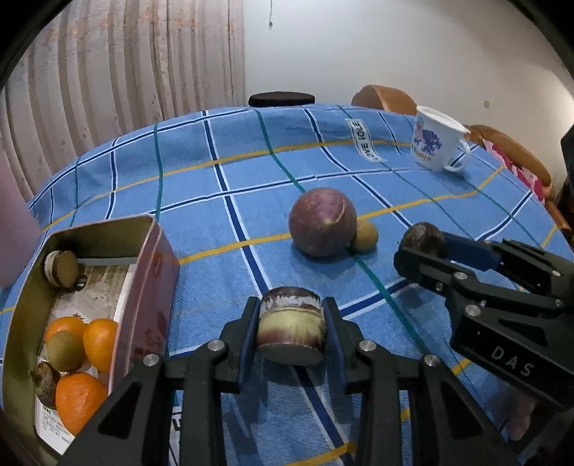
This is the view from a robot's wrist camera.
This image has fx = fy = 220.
How wide is the large purple fruit at pixel x=323, y=215 where the fingers would close on it? Use a full sentence.
=> The span of the large purple fruit at pixel x=323, y=215 from edge to edge is 0.049 m.
depth from camera for the large purple fruit at pixel x=323, y=215
Use a full sentence.
=> The large purple fruit at pixel x=323, y=215 lies at roughly 0.139 m from the camera.
